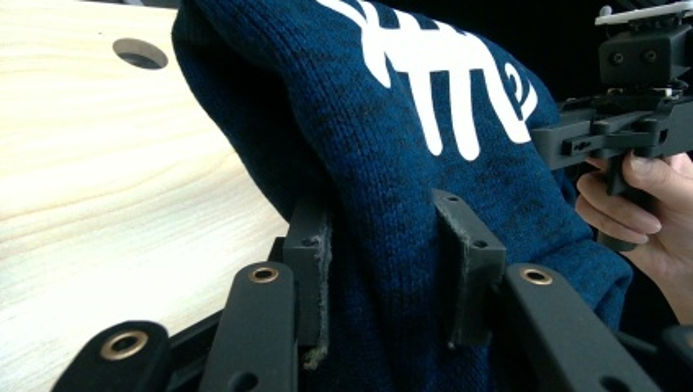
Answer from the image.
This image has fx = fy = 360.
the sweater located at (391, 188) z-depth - 3 inches
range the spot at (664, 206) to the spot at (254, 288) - 11 inches
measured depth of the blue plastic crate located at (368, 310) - Not in this picture
